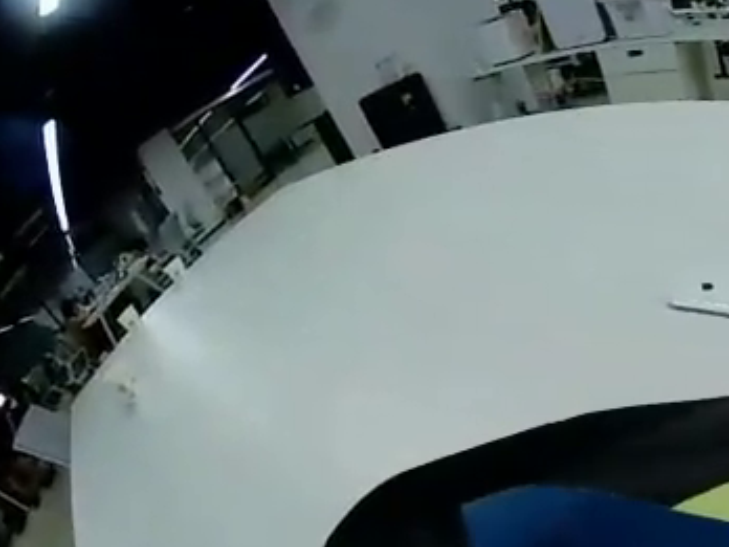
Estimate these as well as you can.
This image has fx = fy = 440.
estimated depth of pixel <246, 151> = 242.7 inches.
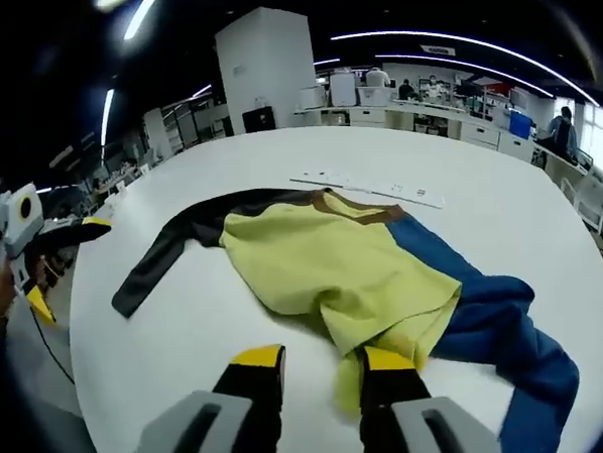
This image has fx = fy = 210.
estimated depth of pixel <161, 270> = 10.4 inches.
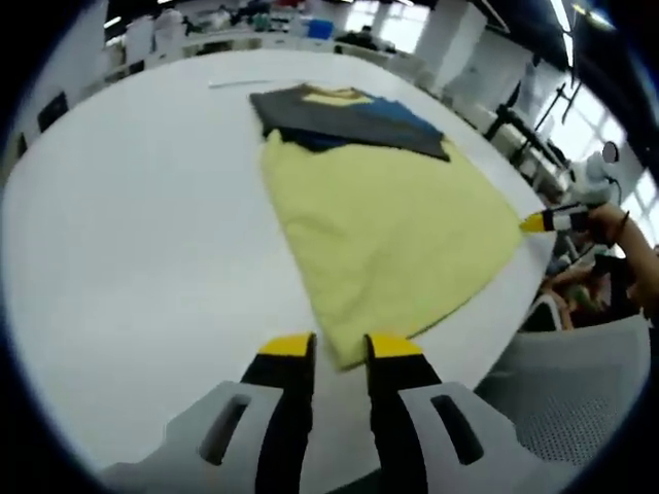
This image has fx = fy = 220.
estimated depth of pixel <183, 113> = 8.8 inches.
